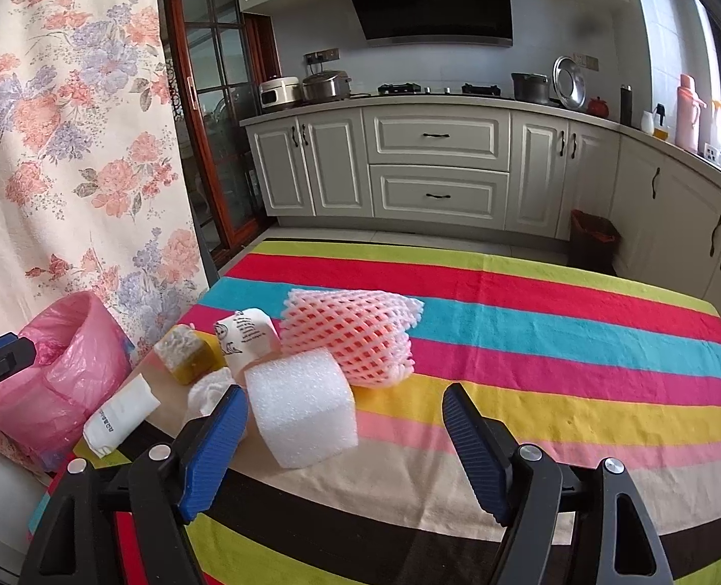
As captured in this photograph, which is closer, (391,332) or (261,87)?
(391,332)

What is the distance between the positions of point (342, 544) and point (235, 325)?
0.636 feet

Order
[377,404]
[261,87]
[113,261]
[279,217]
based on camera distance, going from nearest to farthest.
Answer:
[377,404], [113,261], [261,87], [279,217]

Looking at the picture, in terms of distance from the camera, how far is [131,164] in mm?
452

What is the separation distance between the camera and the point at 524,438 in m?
0.197

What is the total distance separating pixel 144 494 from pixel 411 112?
5.371 feet

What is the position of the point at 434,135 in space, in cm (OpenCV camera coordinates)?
(37.3, -77.7, 138.6)

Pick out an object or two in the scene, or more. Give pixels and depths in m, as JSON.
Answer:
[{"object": "white foam block", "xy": [303, 407], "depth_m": 0.172}, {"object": "crumpled tissue", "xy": [211, 391], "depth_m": 0.202}, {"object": "small dark bin", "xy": [592, 239], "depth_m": 1.110}]

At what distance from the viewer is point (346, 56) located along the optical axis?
167.5cm

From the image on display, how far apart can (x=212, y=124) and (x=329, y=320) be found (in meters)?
2.077

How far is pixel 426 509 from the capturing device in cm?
16.7

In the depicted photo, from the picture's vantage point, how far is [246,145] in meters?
1.988

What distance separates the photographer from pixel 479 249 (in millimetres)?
1593

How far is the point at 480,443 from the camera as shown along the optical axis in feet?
0.256

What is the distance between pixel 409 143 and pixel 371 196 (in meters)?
0.387

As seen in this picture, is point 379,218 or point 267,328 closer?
point 267,328

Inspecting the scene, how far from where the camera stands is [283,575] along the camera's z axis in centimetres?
13.4

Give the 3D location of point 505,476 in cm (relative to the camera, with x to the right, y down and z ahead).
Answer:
(3.8, 4.6, 6.4)
